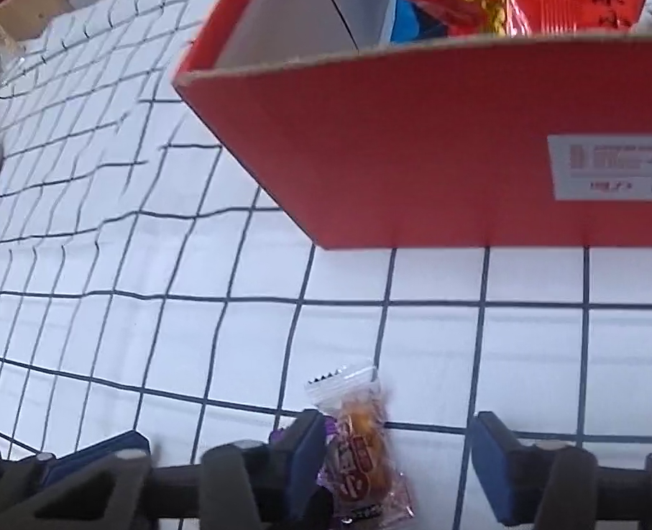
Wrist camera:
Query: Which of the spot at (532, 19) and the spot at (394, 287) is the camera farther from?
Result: spot at (394, 287)
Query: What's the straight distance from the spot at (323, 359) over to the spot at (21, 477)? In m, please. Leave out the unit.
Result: 0.124
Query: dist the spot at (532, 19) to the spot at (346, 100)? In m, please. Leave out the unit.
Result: 0.080
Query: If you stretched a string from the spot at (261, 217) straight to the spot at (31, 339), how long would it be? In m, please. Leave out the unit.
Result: 0.177
